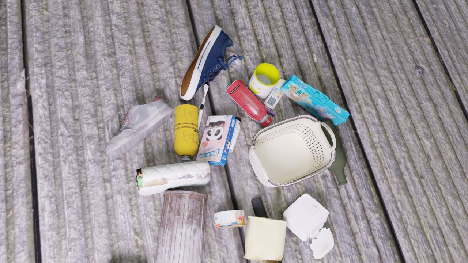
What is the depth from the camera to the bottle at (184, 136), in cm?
99.6
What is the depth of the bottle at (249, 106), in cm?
107.9
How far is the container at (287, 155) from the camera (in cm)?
100.5
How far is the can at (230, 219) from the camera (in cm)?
93.1
